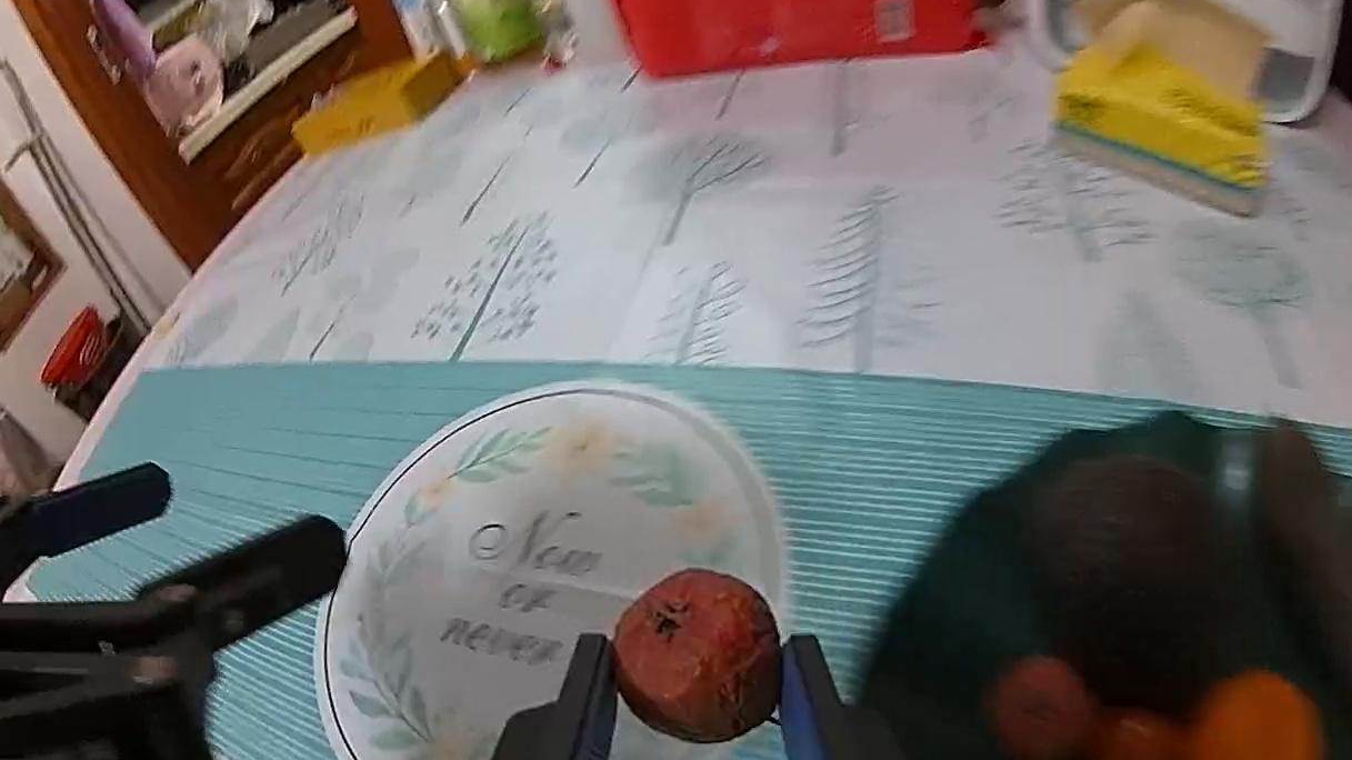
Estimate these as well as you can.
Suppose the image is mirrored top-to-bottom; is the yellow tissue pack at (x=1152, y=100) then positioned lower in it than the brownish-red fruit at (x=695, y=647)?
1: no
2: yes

2

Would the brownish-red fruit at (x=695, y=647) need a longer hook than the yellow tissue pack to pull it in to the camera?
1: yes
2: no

2

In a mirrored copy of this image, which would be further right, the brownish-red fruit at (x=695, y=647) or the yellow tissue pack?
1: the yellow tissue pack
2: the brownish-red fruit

2

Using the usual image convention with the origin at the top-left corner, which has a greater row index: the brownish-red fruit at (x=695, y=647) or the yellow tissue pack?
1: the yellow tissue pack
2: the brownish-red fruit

2

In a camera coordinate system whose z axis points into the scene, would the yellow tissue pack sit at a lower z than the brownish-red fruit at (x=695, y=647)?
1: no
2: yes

1

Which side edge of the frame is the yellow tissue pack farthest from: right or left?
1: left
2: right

1

